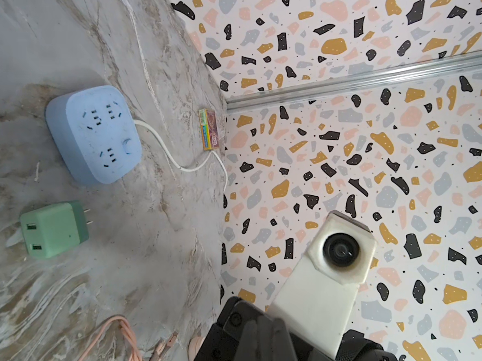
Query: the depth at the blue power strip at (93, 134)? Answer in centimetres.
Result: 29.3
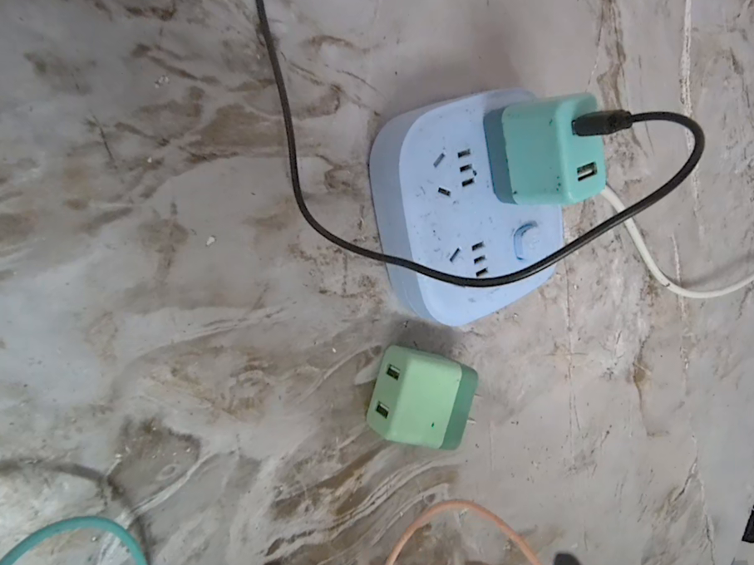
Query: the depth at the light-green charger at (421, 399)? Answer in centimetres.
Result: 26.8
